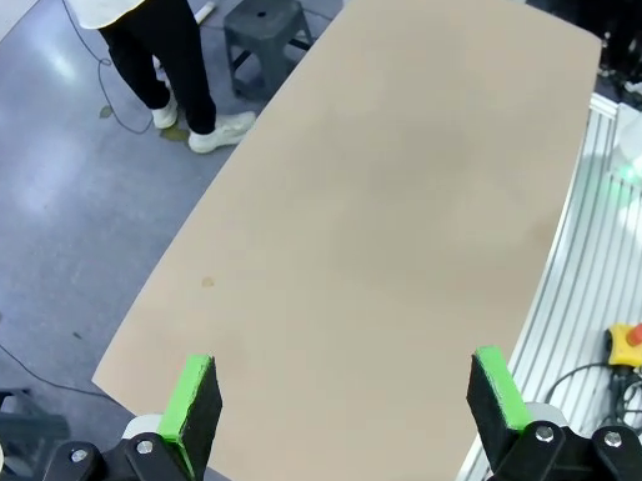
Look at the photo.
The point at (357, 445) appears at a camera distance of 62.9 centimetres.
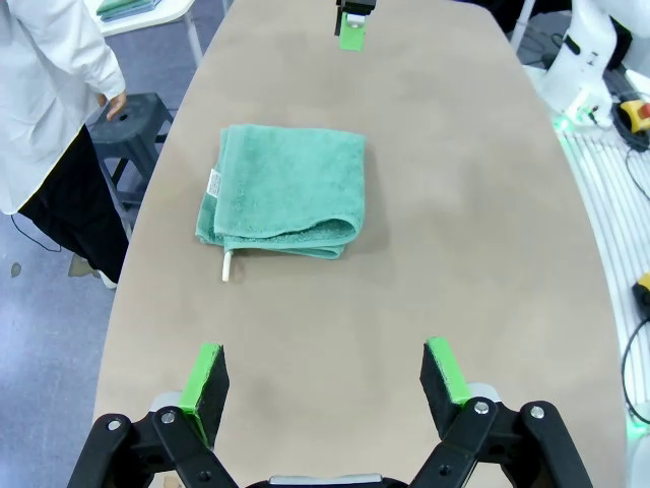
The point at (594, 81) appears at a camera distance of 59.8 centimetres.
